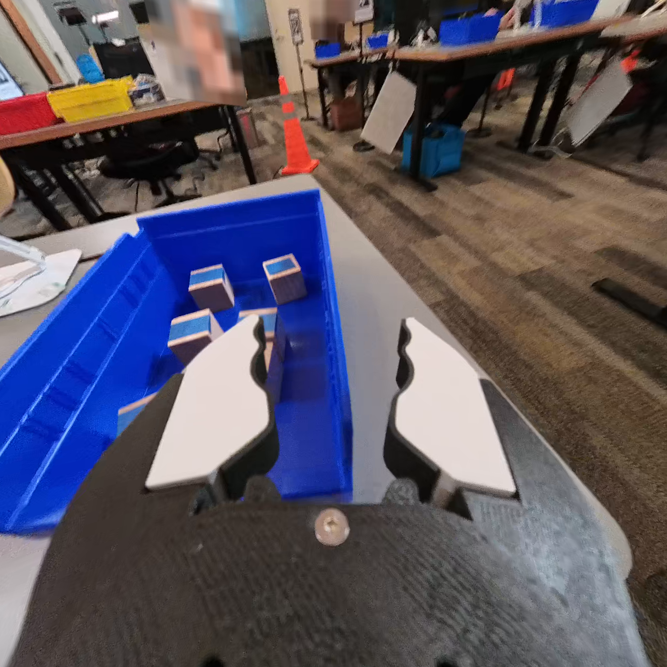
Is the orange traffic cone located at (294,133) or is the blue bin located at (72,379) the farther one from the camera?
The orange traffic cone
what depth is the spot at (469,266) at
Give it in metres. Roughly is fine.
1.45 metres
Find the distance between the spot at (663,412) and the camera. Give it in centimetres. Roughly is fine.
86 centimetres
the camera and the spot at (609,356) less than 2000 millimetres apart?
Yep
